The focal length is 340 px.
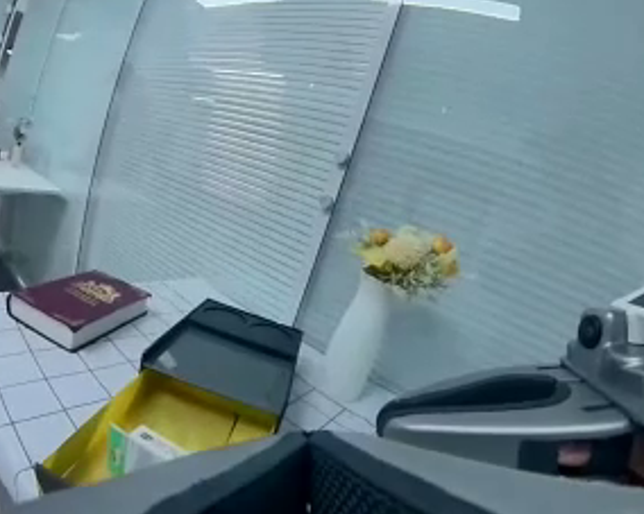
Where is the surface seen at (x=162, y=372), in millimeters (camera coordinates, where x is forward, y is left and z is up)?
(407, 209, -152)

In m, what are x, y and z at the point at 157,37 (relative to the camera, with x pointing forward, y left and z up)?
(1.079, 0.604, 0.834)

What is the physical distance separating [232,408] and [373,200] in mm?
513

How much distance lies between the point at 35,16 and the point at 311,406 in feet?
10.648

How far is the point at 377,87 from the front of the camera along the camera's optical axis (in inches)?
29.01

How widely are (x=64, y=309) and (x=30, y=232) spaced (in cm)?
171.0

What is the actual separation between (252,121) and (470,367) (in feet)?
2.650

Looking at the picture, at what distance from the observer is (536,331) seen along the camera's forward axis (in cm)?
60.4

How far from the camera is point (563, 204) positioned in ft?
1.909

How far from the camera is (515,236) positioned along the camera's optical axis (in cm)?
62.2

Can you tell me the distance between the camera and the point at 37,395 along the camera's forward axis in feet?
1.100

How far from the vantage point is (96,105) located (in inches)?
49.11

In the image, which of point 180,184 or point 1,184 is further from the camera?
point 1,184

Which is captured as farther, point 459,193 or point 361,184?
point 361,184

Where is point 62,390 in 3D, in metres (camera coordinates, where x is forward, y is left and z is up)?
(0.365, 0.343, -0.178)

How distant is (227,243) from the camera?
3.027ft

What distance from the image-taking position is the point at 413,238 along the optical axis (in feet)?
1.812

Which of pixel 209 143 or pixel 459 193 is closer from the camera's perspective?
pixel 459 193

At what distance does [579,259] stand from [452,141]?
34.0 cm

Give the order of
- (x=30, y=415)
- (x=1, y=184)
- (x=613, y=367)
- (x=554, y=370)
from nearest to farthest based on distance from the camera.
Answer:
(x=613, y=367) < (x=554, y=370) < (x=30, y=415) < (x=1, y=184)

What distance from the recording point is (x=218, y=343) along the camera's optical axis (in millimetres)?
533

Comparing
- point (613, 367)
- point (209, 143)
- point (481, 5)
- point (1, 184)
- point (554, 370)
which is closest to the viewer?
point (613, 367)

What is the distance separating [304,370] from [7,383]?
19.89 inches
